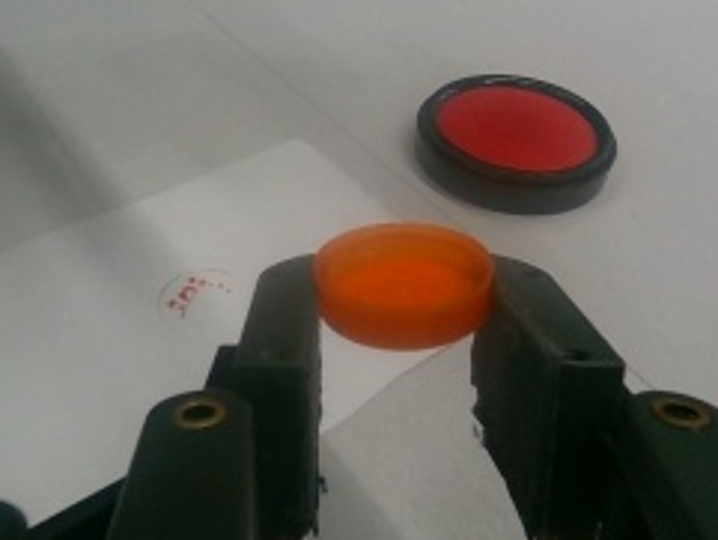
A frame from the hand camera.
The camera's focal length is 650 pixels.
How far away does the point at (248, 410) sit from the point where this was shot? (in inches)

2.7 in

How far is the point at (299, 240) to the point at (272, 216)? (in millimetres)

15 mm

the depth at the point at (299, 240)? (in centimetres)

19.8 cm

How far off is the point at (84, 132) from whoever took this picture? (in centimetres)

23.4 cm

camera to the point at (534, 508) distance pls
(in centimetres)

7.7 cm

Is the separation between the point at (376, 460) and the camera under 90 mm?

No

